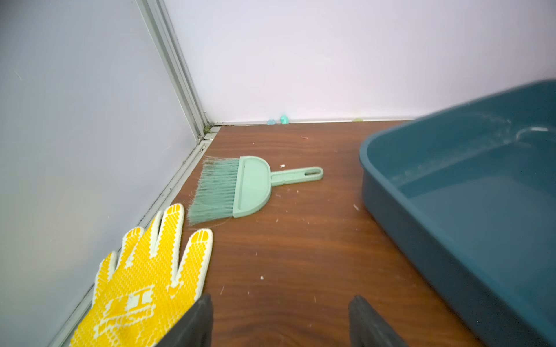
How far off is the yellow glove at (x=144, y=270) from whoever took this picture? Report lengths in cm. 21.7 cm.
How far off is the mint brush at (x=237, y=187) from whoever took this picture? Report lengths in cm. 28.9 cm.
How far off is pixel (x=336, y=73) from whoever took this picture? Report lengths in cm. 38.2 cm.
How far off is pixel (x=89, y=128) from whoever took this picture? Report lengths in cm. 25.1 cm.
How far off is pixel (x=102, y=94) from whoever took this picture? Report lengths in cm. 26.6 cm.
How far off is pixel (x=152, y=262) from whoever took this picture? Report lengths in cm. 22.3 cm.
